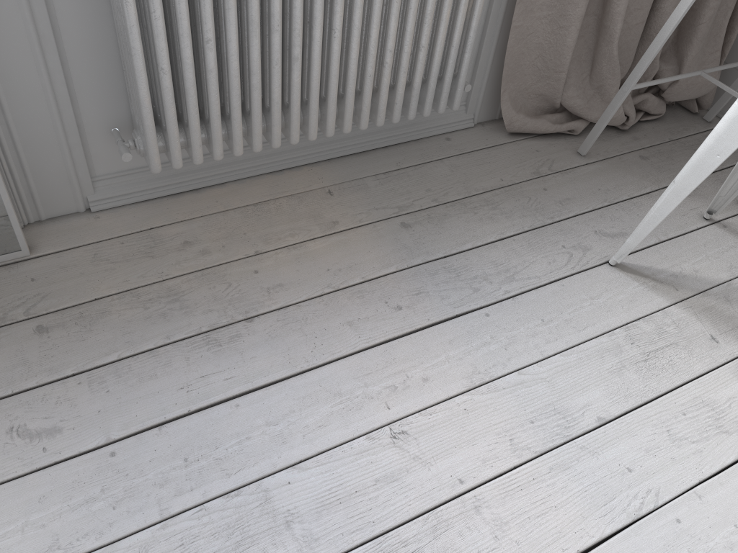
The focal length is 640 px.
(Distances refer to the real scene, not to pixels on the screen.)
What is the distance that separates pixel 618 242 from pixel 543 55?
1.91ft

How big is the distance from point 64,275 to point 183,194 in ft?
1.17

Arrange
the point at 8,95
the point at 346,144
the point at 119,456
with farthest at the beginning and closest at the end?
the point at 346,144 > the point at 8,95 > the point at 119,456

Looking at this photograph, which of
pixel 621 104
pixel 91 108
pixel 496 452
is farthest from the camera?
pixel 621 104

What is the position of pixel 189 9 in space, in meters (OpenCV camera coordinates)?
(-0.36, -0.54, 1.29)

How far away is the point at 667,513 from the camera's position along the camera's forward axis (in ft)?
3.70

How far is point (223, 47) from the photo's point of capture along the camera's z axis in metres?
1.33

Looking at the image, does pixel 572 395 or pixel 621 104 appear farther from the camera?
pixel 621 104

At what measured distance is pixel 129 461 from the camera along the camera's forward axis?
109cm

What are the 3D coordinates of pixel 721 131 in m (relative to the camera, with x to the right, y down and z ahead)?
(0.70, -0.28, 1.27)

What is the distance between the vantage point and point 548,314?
1.44 m

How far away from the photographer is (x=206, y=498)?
3.48ft

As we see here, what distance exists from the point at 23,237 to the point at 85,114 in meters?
0.30

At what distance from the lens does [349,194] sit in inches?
65.6

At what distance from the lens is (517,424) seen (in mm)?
1224

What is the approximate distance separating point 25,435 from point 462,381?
0.80m

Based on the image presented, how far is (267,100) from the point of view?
1475 mm

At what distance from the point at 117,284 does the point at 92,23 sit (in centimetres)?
53

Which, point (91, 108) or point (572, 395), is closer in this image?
point (572, 395)

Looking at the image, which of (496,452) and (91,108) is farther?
(91,108)

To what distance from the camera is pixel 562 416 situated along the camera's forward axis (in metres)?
1.25

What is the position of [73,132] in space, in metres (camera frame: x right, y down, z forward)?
(-0.64, -0.31, 1.38)

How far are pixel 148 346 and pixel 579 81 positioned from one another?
1.42m
